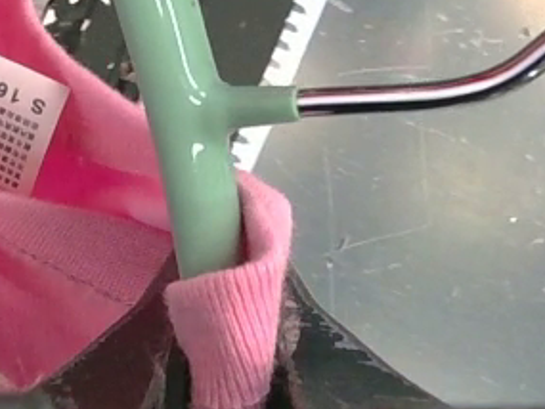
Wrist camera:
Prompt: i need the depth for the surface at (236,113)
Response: About 10.1 cm

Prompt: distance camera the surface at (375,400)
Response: About 7.5 cm

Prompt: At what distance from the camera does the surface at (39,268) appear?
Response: About 18.0 cm

